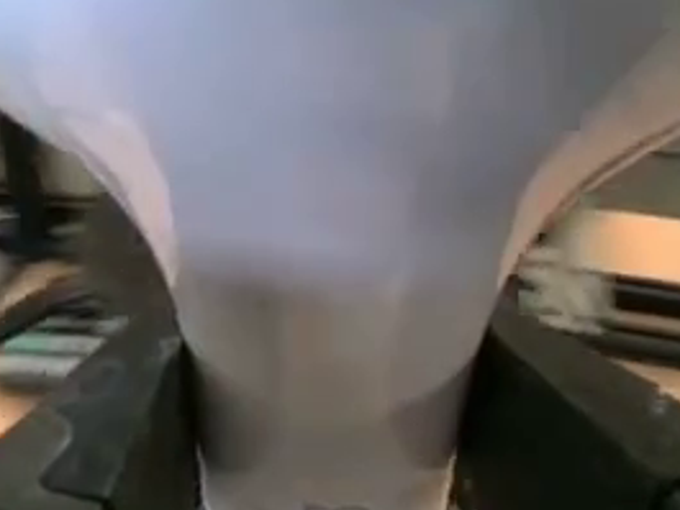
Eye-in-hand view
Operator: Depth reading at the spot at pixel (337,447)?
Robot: 90 mm
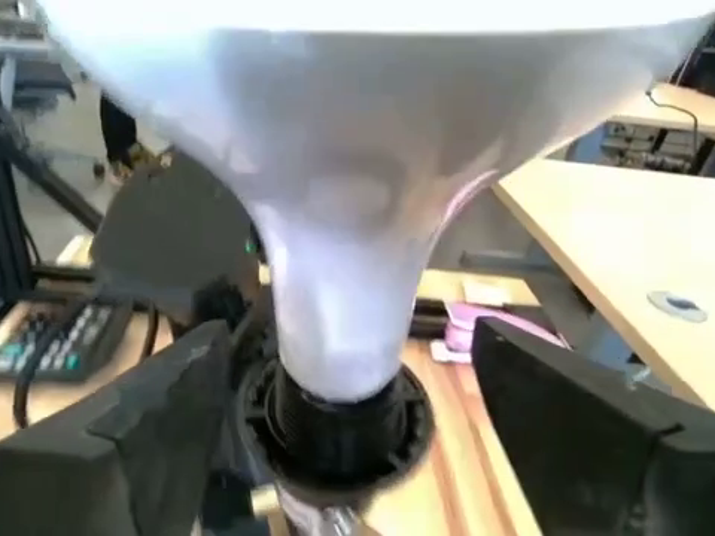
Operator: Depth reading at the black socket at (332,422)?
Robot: 131 mm
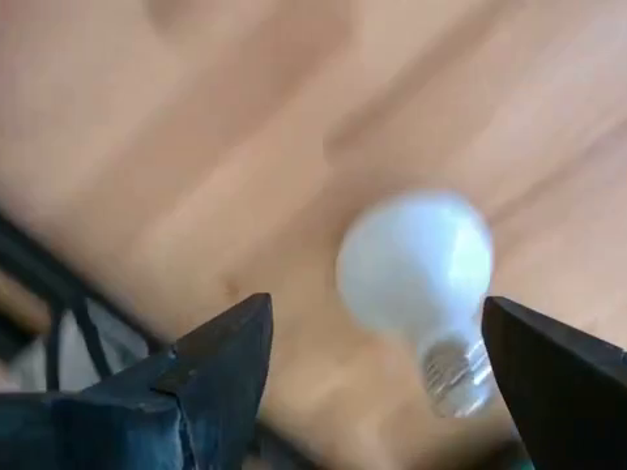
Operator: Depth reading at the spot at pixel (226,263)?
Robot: 258 mm
